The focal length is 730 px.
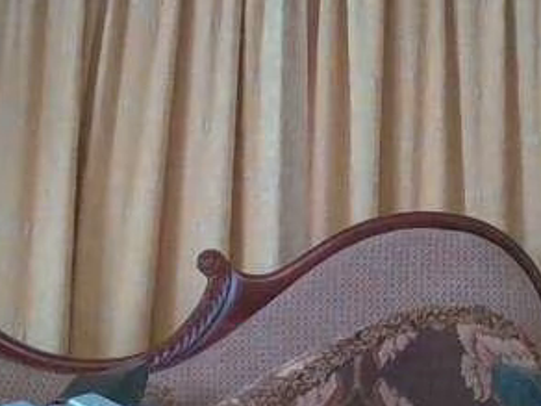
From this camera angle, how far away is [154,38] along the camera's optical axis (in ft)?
7.60

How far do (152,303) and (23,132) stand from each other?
2.225 ft

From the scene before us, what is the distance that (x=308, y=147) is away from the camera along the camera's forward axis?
89.98 inches

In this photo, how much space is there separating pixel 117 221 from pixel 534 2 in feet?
4.93

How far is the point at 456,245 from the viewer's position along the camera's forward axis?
66.22 inches

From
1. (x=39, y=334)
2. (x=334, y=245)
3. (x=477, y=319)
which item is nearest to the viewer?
(x=477, y=319)

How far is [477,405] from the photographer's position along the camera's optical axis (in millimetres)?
1359

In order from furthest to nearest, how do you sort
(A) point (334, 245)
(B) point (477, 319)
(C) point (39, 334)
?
(C) point (39, 334) > (A) point (334, 245) > (B) point (477, 319)

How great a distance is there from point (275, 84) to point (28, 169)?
81.7cm

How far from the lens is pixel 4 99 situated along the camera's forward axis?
2310mm

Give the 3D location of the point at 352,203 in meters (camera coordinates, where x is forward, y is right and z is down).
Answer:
(2.269, 0.259, 0.000)

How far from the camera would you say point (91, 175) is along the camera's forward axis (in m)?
2.28

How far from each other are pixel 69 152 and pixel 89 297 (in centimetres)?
45.1

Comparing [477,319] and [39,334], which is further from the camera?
[39,334]

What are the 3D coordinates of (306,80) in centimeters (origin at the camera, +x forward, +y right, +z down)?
(230.5, 11.6, -38.8)

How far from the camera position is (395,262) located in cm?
166.7

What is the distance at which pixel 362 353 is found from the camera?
1.42 m

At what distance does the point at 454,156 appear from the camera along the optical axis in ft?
7.52

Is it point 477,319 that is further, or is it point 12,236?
point 12,236

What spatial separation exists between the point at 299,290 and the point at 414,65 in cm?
98.5

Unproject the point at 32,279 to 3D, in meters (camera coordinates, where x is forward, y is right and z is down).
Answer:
(2.253, -0.734, 0.235)

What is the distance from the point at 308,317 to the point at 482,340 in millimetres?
404

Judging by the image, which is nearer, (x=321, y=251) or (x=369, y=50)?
(x=321, y=251)
